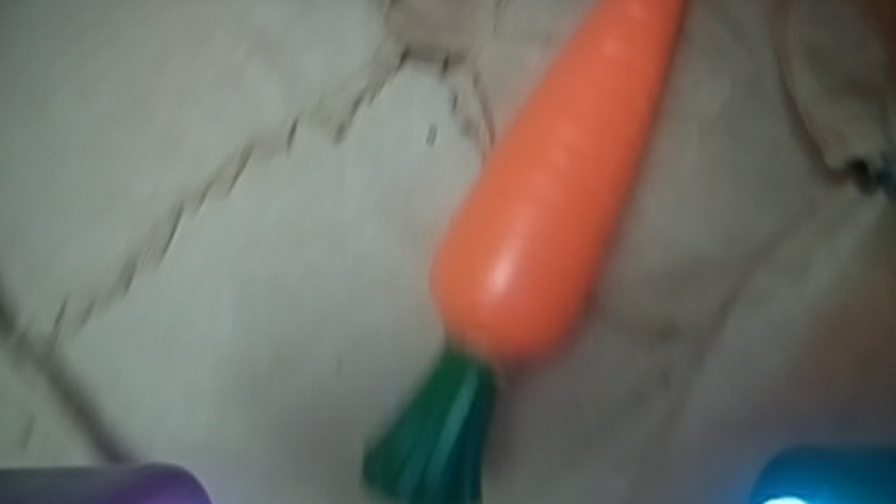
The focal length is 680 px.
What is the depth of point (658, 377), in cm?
14.9
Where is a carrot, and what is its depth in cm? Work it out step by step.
Location: (564, 194)
Endpoints: (480, 177), (609, 242)
Size in pixels = sqrt((609 - 480)**2 + (242 - 177)**2) = 144 px
Physical size ~ 2.9 cm
Depth = focal length * physical size / size in pixels = 680 * 2.9 / 144 = 13.7 cm
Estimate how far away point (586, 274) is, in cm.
13.5
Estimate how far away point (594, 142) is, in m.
0.133
